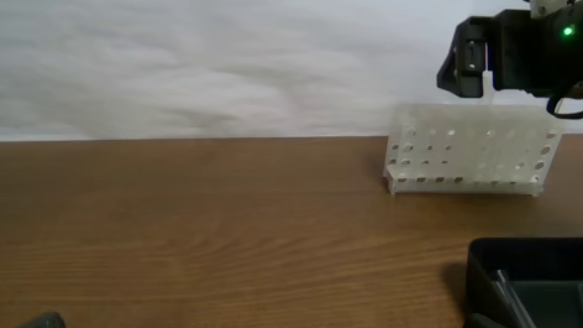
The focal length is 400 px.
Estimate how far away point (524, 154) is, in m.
0.450
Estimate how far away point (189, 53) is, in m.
0.574
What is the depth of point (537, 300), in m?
0.330
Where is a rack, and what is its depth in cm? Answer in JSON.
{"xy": [472, 152], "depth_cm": 45.2}
